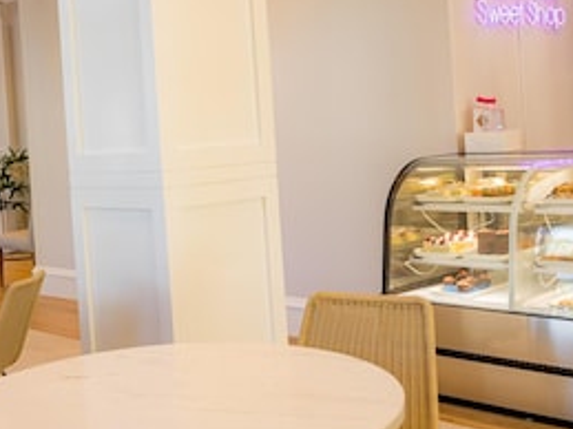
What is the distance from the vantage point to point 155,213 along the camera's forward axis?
11.3 feet

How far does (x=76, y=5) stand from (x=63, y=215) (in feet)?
15.1

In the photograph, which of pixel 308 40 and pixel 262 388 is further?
pixel 308 40

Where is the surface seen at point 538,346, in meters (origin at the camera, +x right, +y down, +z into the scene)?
(1.08, 0.56, 4.16)

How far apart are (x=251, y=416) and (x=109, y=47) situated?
2085 millimetres

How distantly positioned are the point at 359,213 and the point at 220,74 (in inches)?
82.3

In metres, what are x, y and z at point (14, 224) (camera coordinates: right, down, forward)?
(-3.20, 0.12, 10.47)

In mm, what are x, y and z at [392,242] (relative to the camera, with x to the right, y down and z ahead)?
(516, 130, 4623)

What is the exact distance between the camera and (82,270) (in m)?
3.72

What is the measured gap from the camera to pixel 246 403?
1.97 m

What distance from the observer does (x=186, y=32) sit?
350 centimetres

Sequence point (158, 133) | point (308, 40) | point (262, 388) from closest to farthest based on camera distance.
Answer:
1. point (262, 388)
2. point (158, 133)
3. point (308, 40)

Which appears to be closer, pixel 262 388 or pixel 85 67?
pixel 262 388

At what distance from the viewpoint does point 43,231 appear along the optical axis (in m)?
8.17

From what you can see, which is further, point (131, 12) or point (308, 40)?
point (308, 40)

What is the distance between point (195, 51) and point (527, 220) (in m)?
1.71

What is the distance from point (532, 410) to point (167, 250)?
185cm

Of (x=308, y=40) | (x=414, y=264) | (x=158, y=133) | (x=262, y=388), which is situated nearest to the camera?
(x=262, y=388)

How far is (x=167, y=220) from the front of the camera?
3428 mm

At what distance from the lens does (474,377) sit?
4390mm

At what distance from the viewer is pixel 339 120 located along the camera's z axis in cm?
553

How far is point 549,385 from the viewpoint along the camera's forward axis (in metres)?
4.14

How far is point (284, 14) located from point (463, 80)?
4.19 feet
